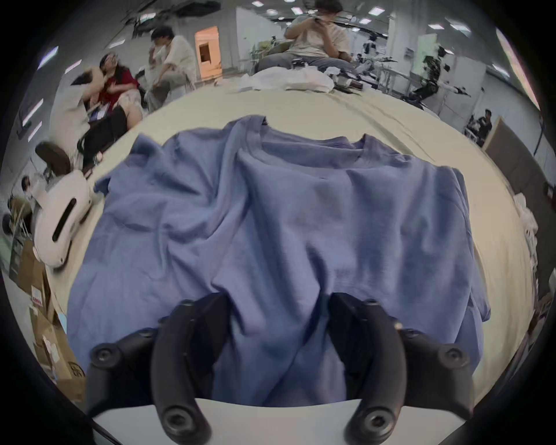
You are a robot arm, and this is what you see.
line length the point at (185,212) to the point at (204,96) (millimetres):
525
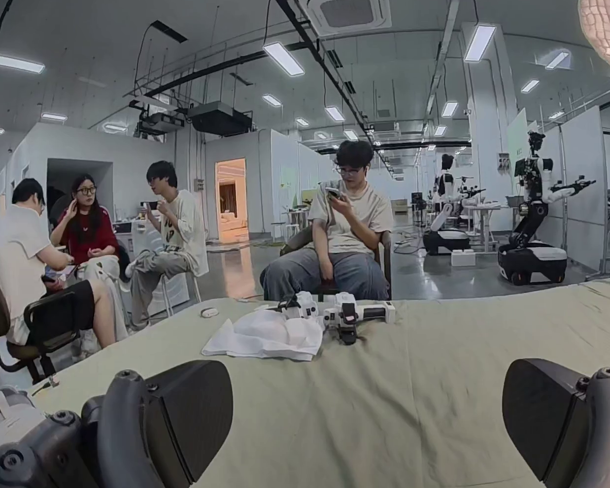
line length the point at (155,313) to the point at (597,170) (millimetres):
4440
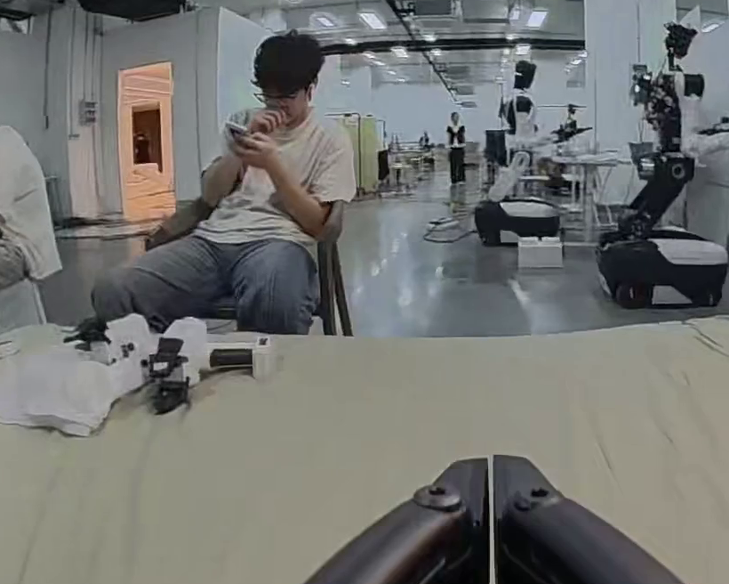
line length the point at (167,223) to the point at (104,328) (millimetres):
761
